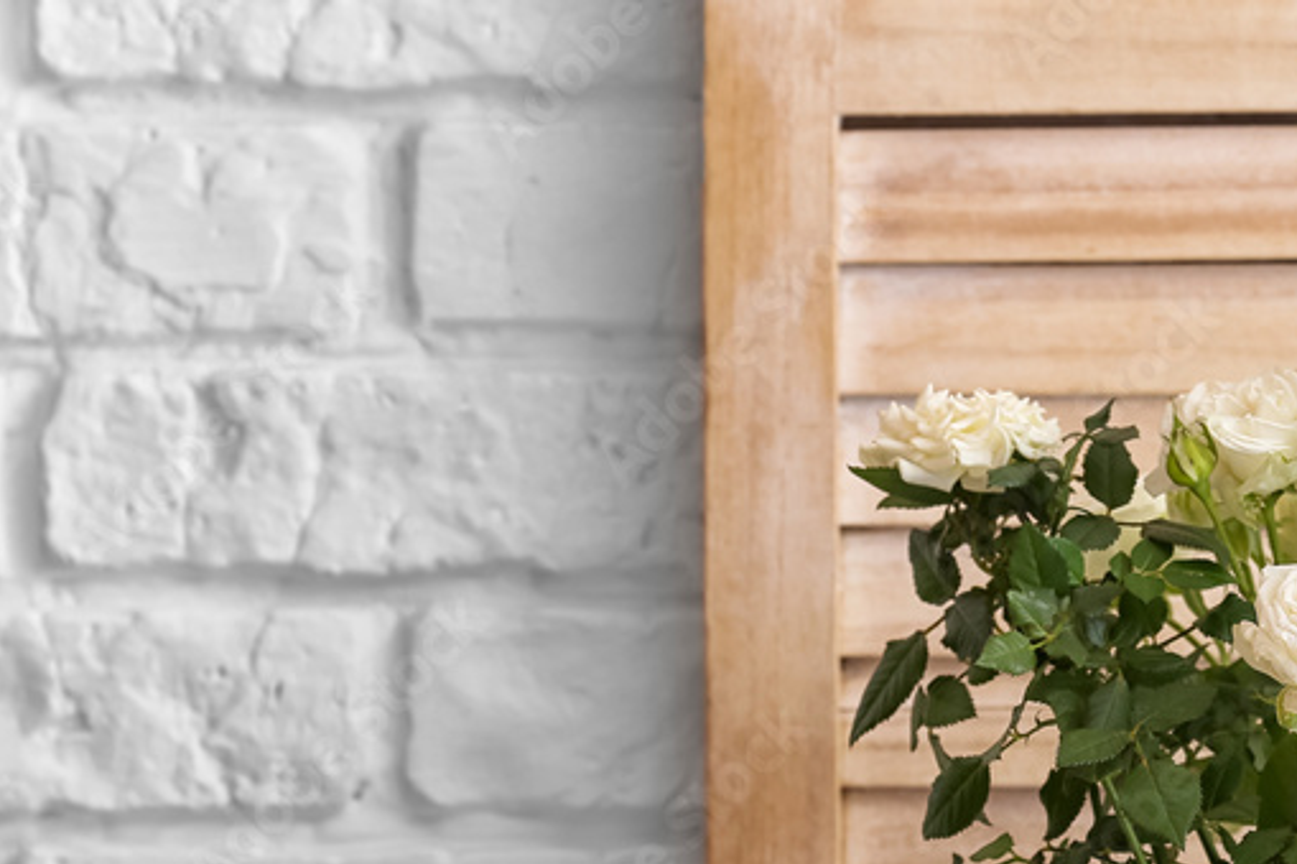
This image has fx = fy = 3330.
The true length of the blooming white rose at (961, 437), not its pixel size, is 2.3 inches.
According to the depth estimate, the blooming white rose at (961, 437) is 38.5 inches from the camera.
